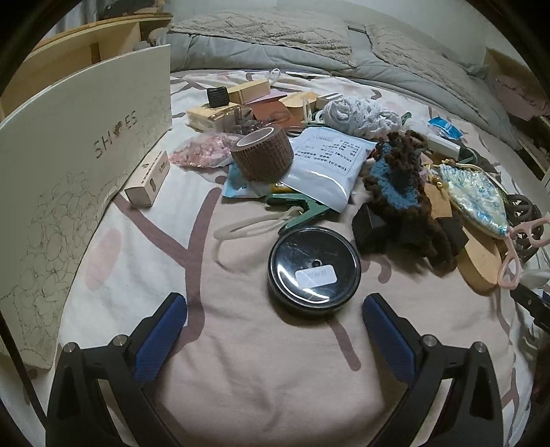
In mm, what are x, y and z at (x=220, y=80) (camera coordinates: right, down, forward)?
(-102, -298, 318)

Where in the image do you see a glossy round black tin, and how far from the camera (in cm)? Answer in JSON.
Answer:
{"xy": [314, 270], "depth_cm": 9.9}

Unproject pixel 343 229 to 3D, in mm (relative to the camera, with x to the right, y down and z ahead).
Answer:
(45, -4, 131)

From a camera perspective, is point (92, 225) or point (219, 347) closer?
point (219, 347)

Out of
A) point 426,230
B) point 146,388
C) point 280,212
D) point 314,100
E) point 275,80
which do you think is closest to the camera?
point 146,388

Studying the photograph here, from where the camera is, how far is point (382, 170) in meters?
0.121

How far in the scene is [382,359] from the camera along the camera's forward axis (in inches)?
3.24

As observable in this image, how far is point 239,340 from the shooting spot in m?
0.089

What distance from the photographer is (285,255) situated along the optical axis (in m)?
0.103

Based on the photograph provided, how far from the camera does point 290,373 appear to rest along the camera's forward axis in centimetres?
8.0

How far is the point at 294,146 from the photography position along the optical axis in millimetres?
163

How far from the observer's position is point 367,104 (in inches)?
6.52

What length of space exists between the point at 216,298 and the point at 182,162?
129 mm

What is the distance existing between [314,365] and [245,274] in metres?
0.058

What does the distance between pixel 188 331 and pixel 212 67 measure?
0.753m

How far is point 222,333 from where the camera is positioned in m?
0.090

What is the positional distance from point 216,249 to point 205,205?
1.51 inches

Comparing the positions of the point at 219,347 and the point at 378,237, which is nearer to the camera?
the point at 219,347
